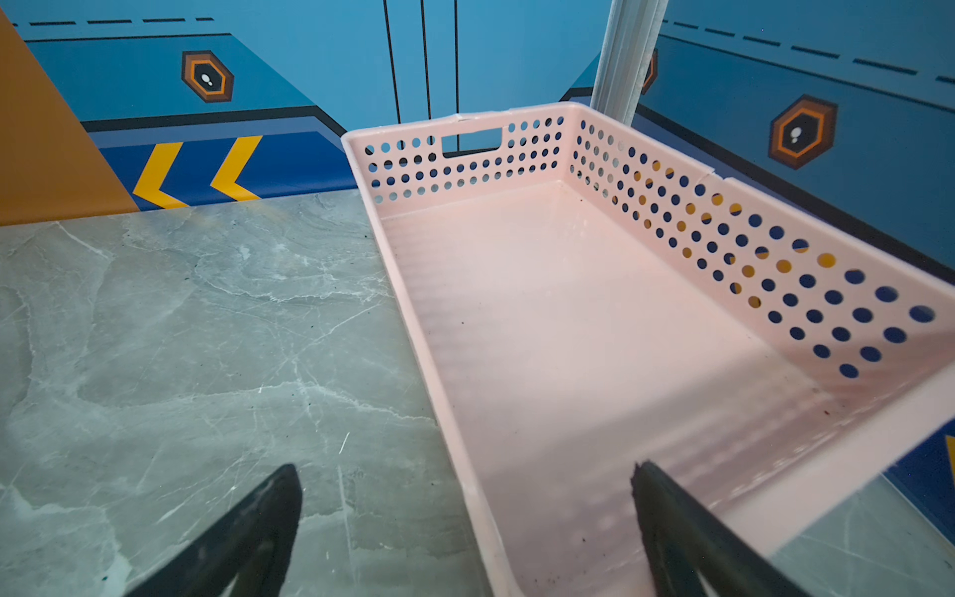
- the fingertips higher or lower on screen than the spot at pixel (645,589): higher
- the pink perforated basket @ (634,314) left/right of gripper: right
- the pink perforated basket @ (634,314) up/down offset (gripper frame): down: 4cm
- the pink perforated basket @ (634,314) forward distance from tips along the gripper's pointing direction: 16cm
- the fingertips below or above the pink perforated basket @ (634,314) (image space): below
